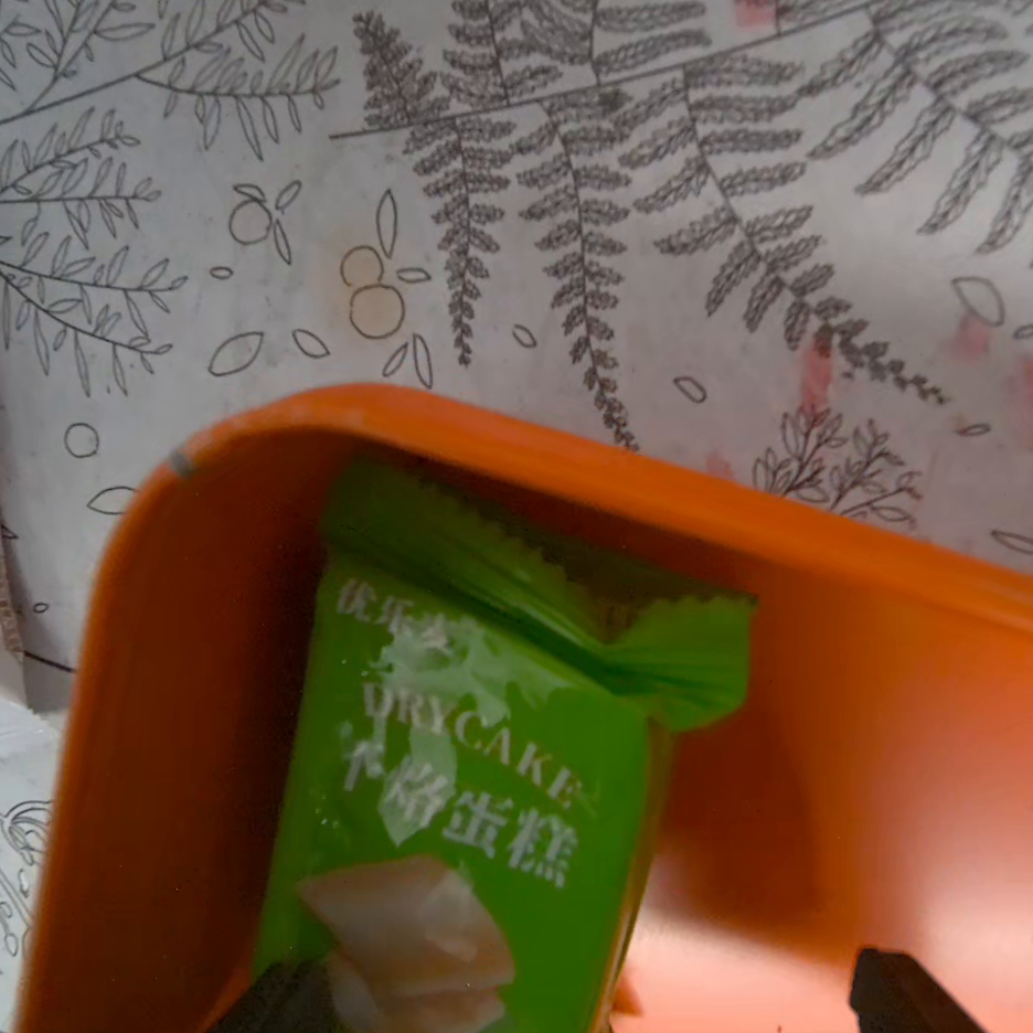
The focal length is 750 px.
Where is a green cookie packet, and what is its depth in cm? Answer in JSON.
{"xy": [510, 656], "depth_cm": 8.2}
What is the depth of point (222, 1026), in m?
0.079
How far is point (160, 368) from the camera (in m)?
0.122
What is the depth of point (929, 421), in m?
0.103
